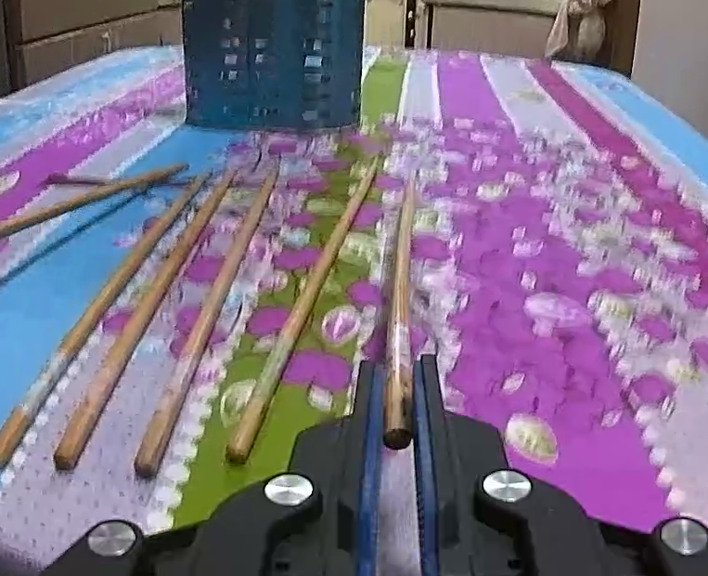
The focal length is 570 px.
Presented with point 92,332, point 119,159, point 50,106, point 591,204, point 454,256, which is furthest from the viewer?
point 50,106

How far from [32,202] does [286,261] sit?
188 millimetres

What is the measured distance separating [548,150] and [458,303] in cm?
22.4

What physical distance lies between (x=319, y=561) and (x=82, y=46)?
1231 millimetres

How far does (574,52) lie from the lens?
1492mm

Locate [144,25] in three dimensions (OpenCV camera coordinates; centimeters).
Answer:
(-54.2, -64.6, 125.9)

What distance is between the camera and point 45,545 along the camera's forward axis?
12.9 centimetres

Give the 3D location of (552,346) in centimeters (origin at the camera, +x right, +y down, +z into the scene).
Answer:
(7.5, 2.3, 20.8)

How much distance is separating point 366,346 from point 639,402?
3.97 inches

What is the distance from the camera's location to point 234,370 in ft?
0.646

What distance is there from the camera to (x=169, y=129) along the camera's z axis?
0.435 m

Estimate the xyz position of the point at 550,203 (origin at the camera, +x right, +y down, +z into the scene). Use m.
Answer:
(0.116, -0.049, 0.320)

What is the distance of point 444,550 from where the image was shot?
0.218 feet

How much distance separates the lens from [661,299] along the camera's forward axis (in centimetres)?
23.2

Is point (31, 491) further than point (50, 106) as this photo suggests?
No

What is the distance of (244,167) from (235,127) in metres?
0.086

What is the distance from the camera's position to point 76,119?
0.479 m

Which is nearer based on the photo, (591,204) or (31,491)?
(31,491)

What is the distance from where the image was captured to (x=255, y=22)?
380 mm

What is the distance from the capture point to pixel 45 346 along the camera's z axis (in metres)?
0.202

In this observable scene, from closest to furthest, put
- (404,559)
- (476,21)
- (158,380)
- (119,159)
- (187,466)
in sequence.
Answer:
(404,559) < (187,466) < (158,380) < (119,159) < (476,21)

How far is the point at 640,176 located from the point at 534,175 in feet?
0.283

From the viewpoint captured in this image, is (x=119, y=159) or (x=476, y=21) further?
(x=476, y=21)
